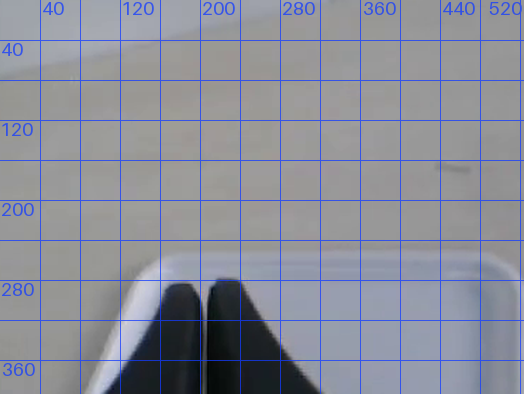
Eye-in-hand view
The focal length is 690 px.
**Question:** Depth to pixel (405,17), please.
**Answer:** 0.635 m

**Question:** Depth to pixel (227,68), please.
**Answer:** 0.689 m

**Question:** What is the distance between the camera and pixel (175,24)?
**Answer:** 0.740 m

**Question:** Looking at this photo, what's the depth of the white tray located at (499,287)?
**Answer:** 0.415 m

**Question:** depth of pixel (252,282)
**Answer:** 0.486 m

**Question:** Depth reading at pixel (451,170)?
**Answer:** 0.490 m

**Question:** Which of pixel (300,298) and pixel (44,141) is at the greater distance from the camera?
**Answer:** pixel (44,141)

